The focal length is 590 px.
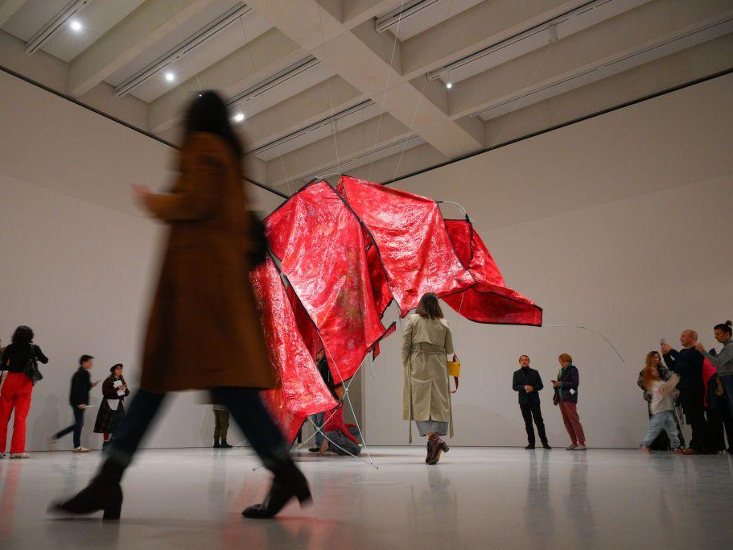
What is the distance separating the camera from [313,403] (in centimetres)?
463

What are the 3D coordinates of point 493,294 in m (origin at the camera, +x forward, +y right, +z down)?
(5.36, 1.15, 0.17)

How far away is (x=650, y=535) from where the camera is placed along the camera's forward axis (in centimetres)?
171

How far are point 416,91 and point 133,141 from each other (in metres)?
5.41

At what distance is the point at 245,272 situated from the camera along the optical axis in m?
2.12

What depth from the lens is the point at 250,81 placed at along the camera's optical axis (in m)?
10.6

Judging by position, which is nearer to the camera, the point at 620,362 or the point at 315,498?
the point at 315,498

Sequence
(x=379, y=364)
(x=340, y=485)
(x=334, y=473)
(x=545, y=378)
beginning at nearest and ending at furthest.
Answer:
(x=340, y=485)
(x=334, y=473)
(x=545, y=378)
(x=379, y=364)

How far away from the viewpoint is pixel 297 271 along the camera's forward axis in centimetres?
481

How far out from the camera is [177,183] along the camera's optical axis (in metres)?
2.09

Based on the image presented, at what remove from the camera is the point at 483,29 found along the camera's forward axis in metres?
9.45

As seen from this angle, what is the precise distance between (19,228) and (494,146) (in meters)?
9.02

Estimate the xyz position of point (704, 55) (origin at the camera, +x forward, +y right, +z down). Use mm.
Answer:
(10371, 5833, -3780)

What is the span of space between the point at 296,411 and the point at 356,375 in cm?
964

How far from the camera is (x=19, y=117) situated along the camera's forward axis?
9.38 m

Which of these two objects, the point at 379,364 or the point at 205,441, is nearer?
the point at 205,441

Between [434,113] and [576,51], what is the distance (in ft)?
8.74

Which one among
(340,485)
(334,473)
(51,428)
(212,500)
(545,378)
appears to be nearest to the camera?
(212,500)

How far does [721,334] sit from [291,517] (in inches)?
267

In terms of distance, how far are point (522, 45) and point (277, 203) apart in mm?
6701

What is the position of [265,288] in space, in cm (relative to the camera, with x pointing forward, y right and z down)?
(349, -60, 8)

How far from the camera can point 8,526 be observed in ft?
5.93

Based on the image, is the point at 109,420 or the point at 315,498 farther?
the point at 109,420
